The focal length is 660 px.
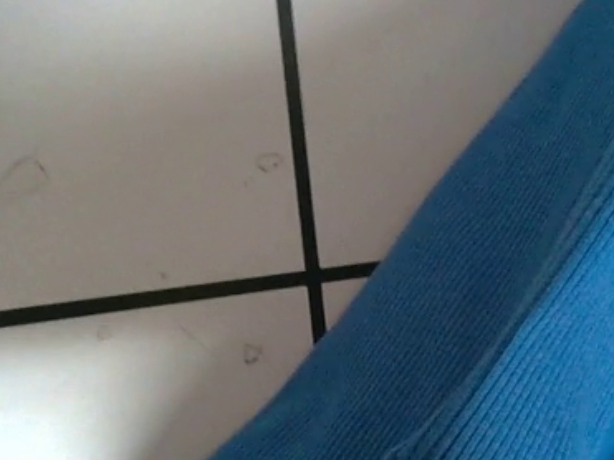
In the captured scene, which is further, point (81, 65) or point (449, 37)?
point (449, 37)

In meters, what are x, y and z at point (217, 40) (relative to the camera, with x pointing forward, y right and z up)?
(0.164, -0.021, 0.045)

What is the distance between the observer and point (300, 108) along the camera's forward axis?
0.17 m

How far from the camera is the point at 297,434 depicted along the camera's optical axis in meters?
0.15

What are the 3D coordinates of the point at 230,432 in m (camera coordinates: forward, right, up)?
(0.166, -0.019, -0.052)

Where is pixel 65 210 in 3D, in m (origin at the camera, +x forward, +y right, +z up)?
(0.157, -0.054, 0.004)

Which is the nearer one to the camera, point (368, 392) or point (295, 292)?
point (368, 392)

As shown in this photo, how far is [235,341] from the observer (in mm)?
166

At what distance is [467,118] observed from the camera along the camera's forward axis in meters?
0.18

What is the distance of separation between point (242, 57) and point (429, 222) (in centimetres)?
6.1

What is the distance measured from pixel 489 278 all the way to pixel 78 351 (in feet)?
0.32

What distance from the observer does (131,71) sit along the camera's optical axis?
16.0 cm

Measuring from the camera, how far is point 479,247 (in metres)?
0.15

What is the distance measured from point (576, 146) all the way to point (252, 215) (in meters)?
0.08

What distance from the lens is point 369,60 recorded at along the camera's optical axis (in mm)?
173

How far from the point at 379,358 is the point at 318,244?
0.04m

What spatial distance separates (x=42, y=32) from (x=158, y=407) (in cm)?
8.9

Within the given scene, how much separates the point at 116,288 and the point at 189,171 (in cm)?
3.3

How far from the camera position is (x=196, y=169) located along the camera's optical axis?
0.16 m

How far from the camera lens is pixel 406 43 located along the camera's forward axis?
0.18 meters
